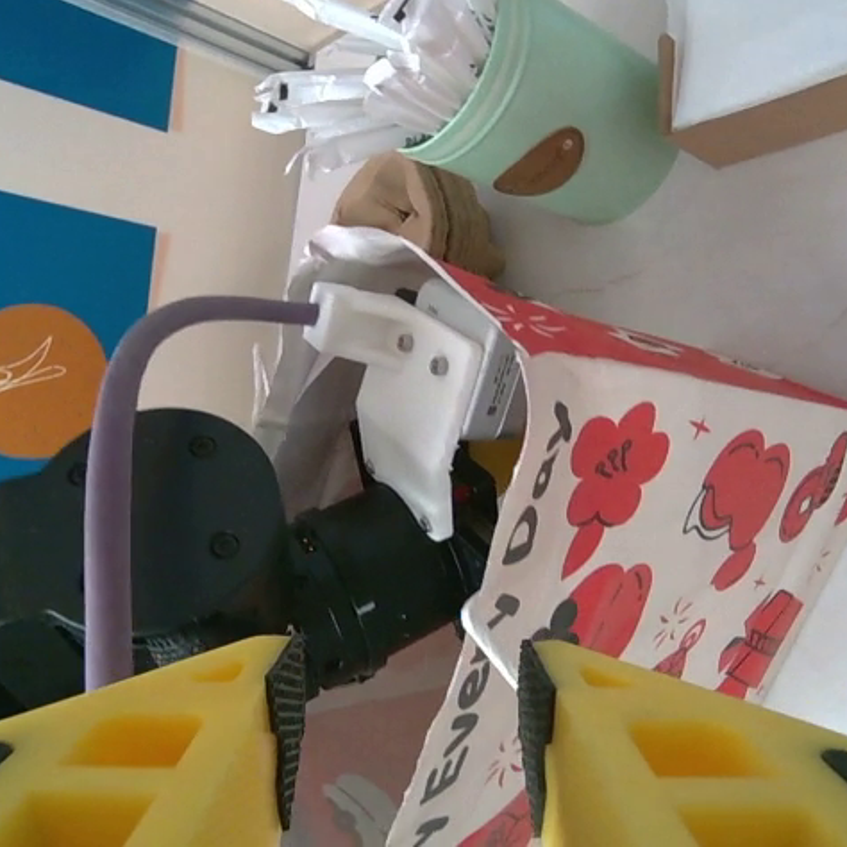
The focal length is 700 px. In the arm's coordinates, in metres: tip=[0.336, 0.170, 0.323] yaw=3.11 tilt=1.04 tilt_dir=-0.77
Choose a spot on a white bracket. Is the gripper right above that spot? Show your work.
White bracket: at (424, 365)
Going straight down, the gripper lands: right of the picture
Offset right in the picture ≈ -0.085 m
Offset up in the picture ≈ 0.068 m
Picture right, in the arm's axes = (cos(yaw), sin(yaw)) = (cos(3.11), sin(3.11)) = (-1.000, 0.032)
Picture up, in the arm's axes = (-sin(yaw), cos(yaw)) = (-0.032, -1.000)
Move = offset right · picture right + offset up · picture up = -0.085 · (-1.000, 0.032) + 0.068 · (-0.032, -1.000) = (0.083, -0.071) m
Goal = tip + move = (0.336, 0.170) + (0.083, -0.071) = (0.419, 0.099) m
Length of the move = √(0.083² + (-0.071)²) = 0.109 m
Lined up (within 0.02 m)? 0.109 ≥ 0.02, so no
